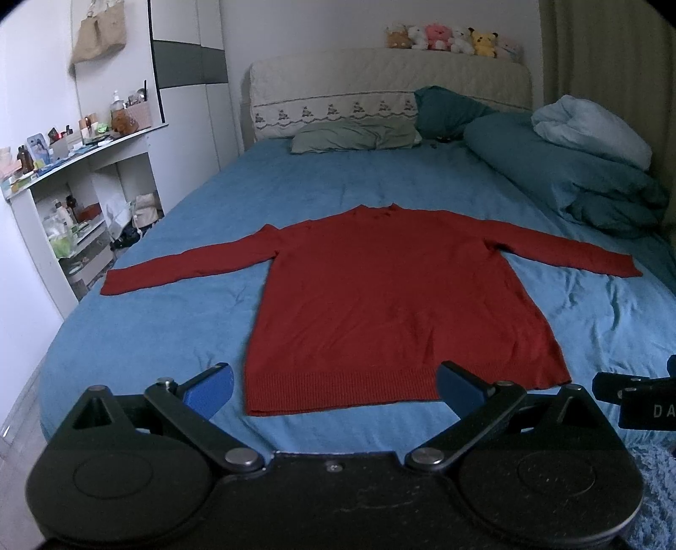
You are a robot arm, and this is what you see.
**Question:** If I'm looking through this camera, how far away is the point at (416, 339) in mm?
**Answer:** 394

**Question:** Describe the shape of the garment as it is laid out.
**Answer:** It forms a wide T shape, with both sleeves stretched out to the sides.

**Question:** Figure out whether the red sweater @ (380, 296) or the blue bed sheet @ (178, 237) is nearer the camera.
**Answer:** red sweater

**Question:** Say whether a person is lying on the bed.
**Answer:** no, nobody is

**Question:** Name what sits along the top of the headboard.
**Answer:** a row of stuffed toys

